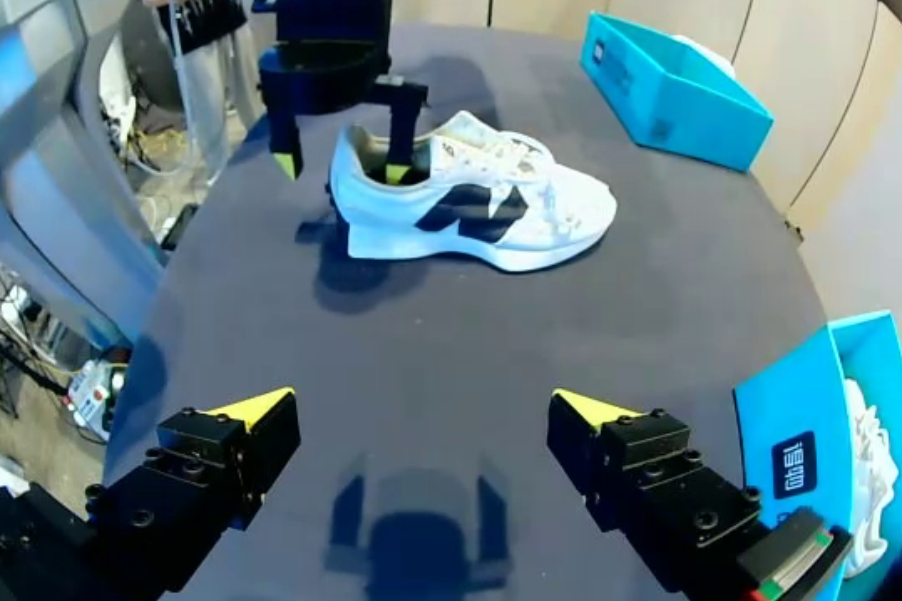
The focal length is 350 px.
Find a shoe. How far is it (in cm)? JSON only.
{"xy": [486, 195], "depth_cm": 29.4}
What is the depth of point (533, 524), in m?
0.204
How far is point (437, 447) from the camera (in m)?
0.244
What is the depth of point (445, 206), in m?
0.294
